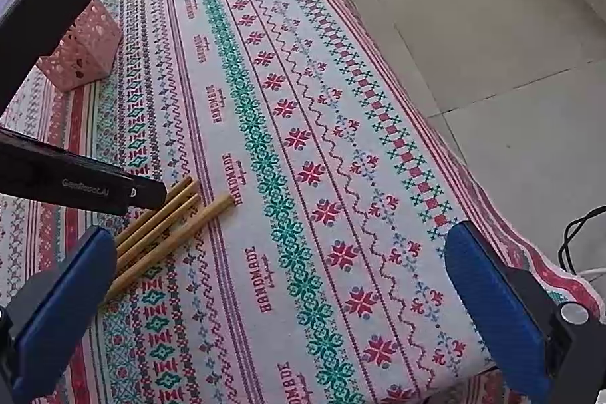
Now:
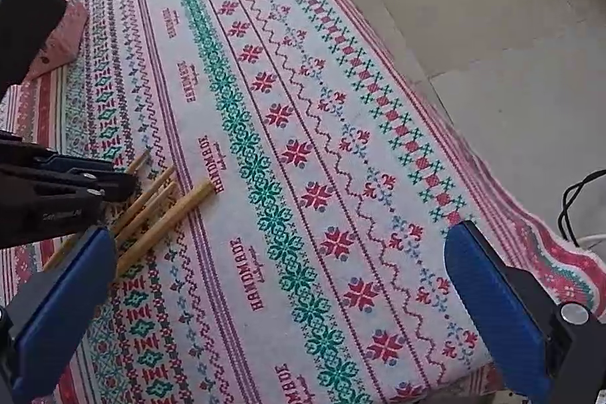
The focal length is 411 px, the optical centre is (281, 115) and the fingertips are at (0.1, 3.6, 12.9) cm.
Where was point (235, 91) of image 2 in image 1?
[258, 115]
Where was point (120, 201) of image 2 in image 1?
[145, 207]
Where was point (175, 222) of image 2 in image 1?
[195, 229]
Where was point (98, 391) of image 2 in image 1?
[109, 380]
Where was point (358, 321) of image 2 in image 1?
[356, 327]
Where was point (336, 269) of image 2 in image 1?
[339, 279]
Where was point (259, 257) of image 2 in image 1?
[271, 265]
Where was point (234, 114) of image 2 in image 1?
[256, 136]
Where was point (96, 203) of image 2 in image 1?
[123, 188]
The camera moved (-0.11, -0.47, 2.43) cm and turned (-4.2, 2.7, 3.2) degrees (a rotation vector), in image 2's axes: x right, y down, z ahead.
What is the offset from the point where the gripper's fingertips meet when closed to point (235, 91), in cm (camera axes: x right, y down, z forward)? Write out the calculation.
Same point in image 1: (258, 115)
Lens distortion: small
Corrected for the turn = (258, 115) rotated by (4.2, -2.7, -3.2) degrees = (238, 87)
Disparity in y = 87 - 91 = -4 px, too small to triangulate
Depth ≈ 26.6 cm
Right of the camera = (x - centre x) × depth / focal length = (235 - 281) × 26.6 / 411 = -3.0 cm
Down from the camera = (y - centre y) × depth / focal length = (91 - 115) × 26.6 / 411 = -1.6 cm
From the fingertips = (right, down, depth) - fingertips = (-3.0, -1.6, 26.6) - (0.1, 3.6, 12.9) = (-3.1, -5.2, 13.7) cm
Would the fingertips close on that exact spot? no
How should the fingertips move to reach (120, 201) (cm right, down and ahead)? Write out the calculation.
Same point in image 1: (145, 207)
Lens distortion: large, but it has little effect on this depth
Corrected for the turn = (145, 207) rotated by (4.2, -2.7, -3.2) degrees = (130, 185)
Disparity in y = 185 - 201 = -16 px
Pixels from centre = 185 - 115 = 70 px
Depth = (focal length × move down - pixels from centre × move ahead) / disparity = (411 × (-0.47) - 70 × 2.43) / (-16) = (-193.17 - 170.1) / (-16) = -363.27 / (-16) = 22.7 cm
Right of the camera ≈ -9.5 cm
Down from the camera ≈ 5.1 cm
From the fingertips = (right, down, depth) - fingertips = (-9.5, 5.1, 22.7) - (0.1, 3.6, 12.9) = (-9.6, 1.5, 9.8) cm
Would the fingertips close on that exact spot? no
